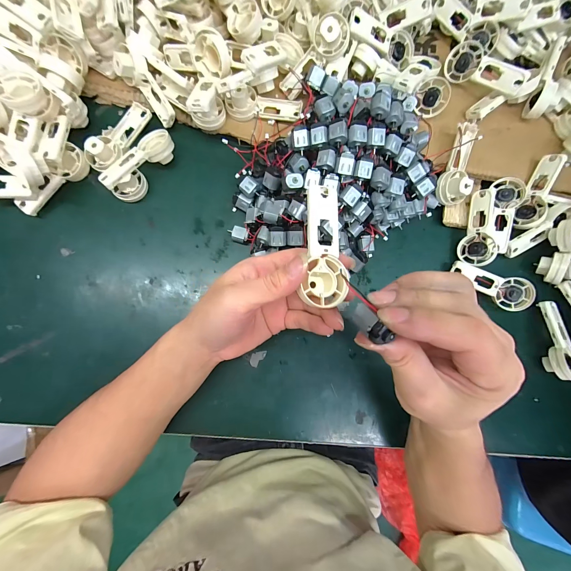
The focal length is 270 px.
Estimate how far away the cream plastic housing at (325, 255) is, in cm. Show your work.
Edges: (333, 186), (321, 309)
Real size ~ 9.7 cm
Size in the image = sqrt((333 - 321)**2 + (309 - 186)**2) = 124 px
Depth = focal length * real size / size in the image = 270 * 9.7 / 124 = 21.1 cm
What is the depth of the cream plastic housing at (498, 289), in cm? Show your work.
Edges: (450, 271), (536, 294)
Real size ~ 11.0 cm
Size in the image = sqrt((536 - 450)**2 + (294 - 271)**2) = 89 px
Depth = focal length * real size / size in the image = 270 * 11.0 / 89 = 33.4 cm
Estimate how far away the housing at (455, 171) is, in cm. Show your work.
Edges: (466, 121), (449, 206)
Real size ~ 10.5 cm
Size in the image = sqrt((466 - 449)**2 + (206 - 121)**2) = 87 px
Depth = focal length * real size / size in the image = 270 * 10.5 / 87 = 32.6 cm
